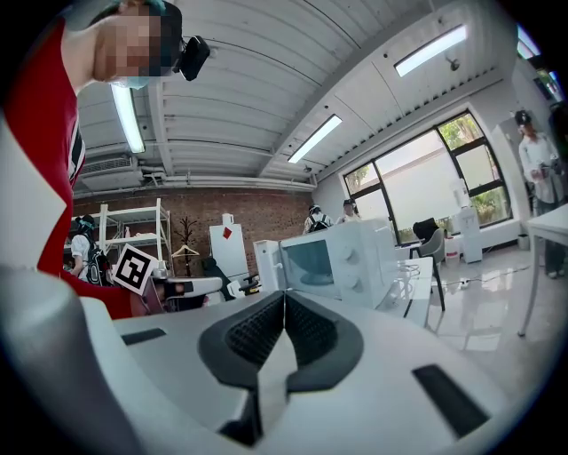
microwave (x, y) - (342, 259)
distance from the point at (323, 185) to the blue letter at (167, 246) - blue letter not found
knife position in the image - knife not visible
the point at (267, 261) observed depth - 31 cm
